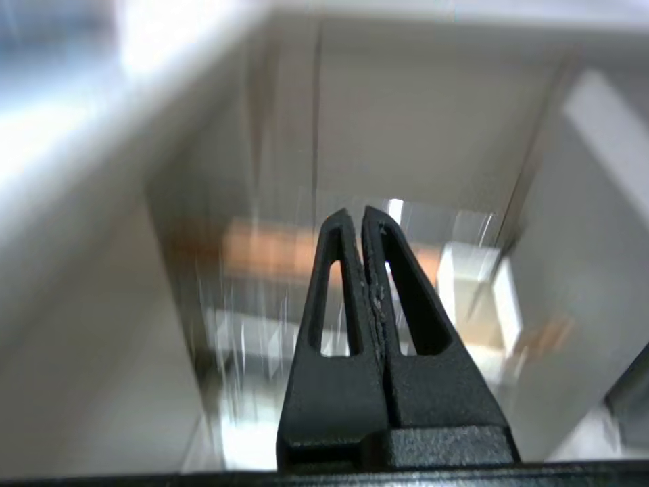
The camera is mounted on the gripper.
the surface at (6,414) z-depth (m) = 0.271
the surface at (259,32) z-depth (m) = 0.568
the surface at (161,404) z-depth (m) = 0.488
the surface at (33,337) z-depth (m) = 0.286
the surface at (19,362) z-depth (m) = 0.276
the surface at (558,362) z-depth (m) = 0.484
